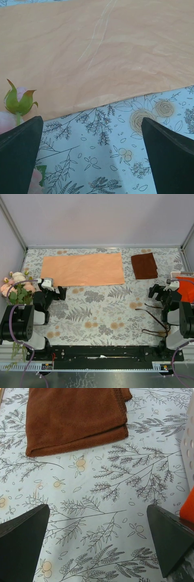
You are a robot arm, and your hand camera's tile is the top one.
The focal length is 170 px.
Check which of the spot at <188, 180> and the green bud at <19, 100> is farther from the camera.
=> green bud at <19, 100>
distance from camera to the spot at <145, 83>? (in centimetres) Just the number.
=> 26.8
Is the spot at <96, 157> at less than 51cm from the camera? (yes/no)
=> Yes.
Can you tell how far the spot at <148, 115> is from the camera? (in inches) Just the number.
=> 9.4
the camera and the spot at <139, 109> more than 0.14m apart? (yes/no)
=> Yes.
